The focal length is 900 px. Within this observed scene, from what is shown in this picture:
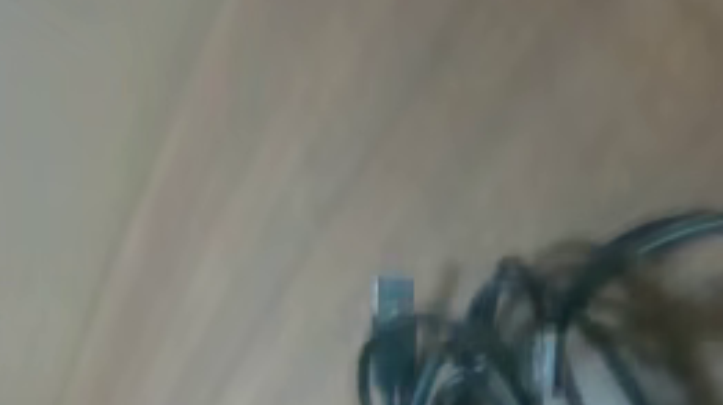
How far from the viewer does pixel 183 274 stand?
0.488 m

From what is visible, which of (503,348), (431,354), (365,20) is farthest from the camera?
(365,20)

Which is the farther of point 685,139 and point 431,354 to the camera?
point 431,354

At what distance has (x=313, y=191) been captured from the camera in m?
0.357

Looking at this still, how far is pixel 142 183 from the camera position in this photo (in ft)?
1.914

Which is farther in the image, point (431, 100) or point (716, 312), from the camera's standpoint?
point (431, 100)

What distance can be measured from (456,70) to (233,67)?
20.7 centimetres

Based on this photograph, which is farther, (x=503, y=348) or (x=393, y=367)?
(x=393, y=367)

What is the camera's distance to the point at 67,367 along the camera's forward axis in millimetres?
723

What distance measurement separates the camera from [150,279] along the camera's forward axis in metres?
0.546

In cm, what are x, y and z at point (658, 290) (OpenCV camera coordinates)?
(6.5, 1.9, 19.1)

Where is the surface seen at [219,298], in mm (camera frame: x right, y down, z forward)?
(-66, 46, 436)

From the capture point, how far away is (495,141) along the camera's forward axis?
9.90 inches

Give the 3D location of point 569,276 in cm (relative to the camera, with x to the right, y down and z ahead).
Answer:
(5.2, 1.8, 21.8)

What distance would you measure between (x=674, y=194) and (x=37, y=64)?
0.483m

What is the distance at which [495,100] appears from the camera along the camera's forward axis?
254mm

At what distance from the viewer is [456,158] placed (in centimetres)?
26.8

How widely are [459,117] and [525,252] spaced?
5.4 centimetres

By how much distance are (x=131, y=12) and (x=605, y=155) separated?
42.3cm

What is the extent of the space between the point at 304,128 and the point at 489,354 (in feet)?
0.518

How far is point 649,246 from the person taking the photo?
0.195 metres

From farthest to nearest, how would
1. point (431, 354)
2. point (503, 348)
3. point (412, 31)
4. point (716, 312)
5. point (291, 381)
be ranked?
point (291, 381) → point (412, 31) → point (431, 354) → point (503, 348) → point (716, 312)

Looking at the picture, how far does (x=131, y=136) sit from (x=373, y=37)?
0.342 metres
